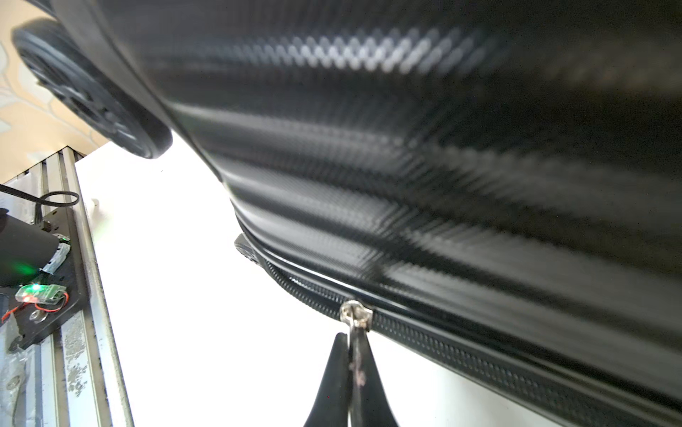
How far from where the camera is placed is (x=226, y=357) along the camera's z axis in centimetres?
20.3

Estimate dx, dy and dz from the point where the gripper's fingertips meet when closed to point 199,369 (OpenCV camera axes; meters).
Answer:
(-0.123, 0.075, 0.107)

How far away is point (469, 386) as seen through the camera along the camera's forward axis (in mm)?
161

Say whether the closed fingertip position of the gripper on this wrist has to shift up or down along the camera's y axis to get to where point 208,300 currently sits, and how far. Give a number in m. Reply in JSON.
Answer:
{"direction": "down", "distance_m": 0.032}

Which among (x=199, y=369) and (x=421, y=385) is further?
(x=199, y=369)

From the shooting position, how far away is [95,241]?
316mm

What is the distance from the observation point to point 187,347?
21.5cm

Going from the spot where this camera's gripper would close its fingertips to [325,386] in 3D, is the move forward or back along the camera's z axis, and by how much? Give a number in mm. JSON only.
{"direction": "back", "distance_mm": 27}

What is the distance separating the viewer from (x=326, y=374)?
0.240 ft

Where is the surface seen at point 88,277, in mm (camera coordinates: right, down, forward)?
(-299, 72, 280)

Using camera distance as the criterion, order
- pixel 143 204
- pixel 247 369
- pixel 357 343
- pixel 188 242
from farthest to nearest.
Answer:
pixel 143 204 > pixel 188 242 > pixel 247 369 > pixel 357 343

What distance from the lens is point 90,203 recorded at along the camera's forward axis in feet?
1.191

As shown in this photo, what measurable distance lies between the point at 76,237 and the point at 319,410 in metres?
0.434

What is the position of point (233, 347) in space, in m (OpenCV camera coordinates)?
(-0.095, 0.110, 0.206)

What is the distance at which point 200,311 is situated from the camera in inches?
9.10

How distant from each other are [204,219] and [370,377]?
294 millimetres

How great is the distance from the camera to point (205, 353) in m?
0.208

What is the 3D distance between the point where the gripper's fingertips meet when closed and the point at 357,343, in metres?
0.016

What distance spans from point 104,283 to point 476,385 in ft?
1.257

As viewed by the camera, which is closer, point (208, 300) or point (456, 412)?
point (456, 412)

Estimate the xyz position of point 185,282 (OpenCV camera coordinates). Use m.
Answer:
(-0.167, 0.071, 0.253)

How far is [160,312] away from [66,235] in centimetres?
20.4

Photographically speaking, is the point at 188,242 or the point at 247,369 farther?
the point at 188,242

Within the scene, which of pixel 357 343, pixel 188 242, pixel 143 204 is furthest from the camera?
pixel 143 204

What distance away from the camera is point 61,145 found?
47.8cm

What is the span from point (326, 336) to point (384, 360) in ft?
0.160

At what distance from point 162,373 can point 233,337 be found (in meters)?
0.066
